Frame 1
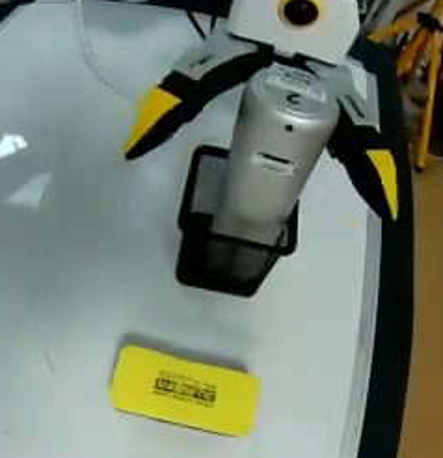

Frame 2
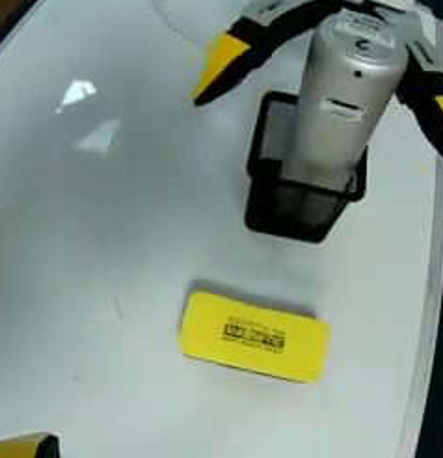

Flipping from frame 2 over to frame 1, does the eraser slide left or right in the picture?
Left
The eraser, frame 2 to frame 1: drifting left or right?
Left
